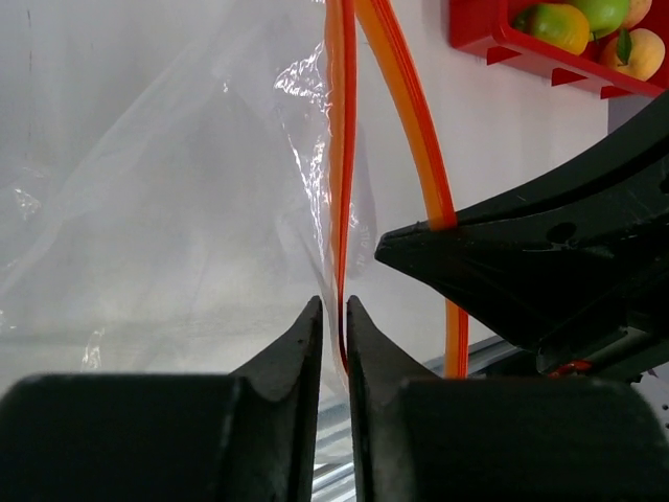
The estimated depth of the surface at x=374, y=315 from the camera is 432 mm.
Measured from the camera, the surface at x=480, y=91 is 494 mm away.
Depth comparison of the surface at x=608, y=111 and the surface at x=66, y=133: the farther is the surface at x=608, y=111.
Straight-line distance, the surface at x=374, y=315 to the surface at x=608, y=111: 570 mm.
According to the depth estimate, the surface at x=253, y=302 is 354 mm from the camera.
